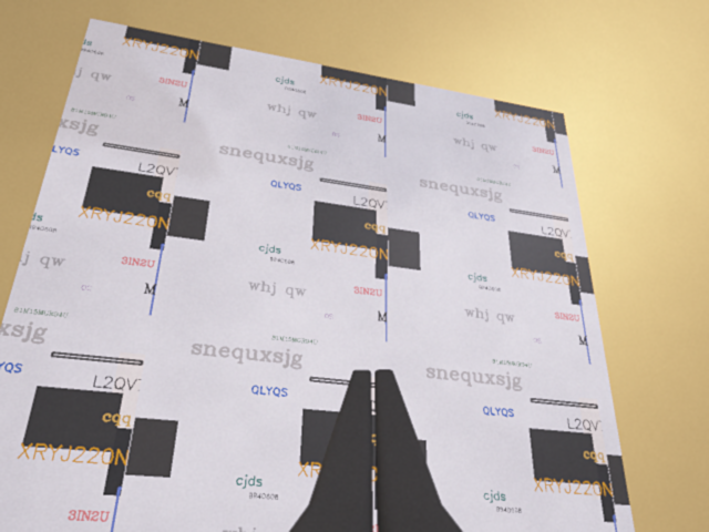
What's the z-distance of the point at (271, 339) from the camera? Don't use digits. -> twenty-two centimetres
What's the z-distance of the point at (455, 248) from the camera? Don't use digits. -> twenty-five centimetres
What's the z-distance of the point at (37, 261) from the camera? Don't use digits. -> twenty-one centimetres
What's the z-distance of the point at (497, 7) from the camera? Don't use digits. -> thirty-three centimetres
